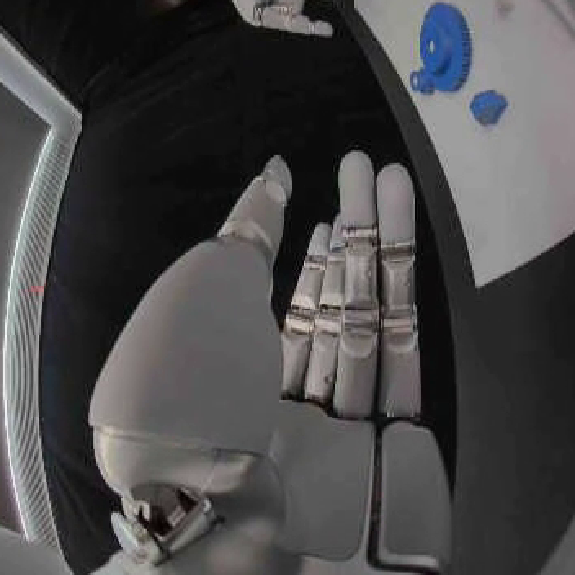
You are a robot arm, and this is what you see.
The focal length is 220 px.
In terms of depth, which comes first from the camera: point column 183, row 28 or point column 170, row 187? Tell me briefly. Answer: Point column 170, row 187 is nearer.
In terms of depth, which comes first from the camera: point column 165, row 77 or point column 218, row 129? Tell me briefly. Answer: Point column 218, row 129 is nearer.
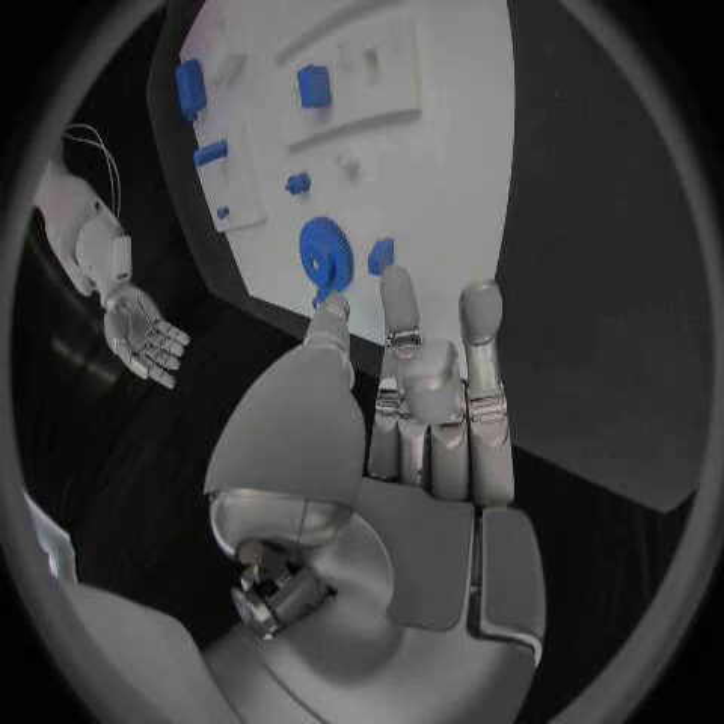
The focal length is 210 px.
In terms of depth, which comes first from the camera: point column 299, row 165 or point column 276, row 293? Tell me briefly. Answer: Point column 299, row 165 is nearer.
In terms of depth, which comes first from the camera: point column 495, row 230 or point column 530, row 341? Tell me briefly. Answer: Point column 495, row 230 is nearer.
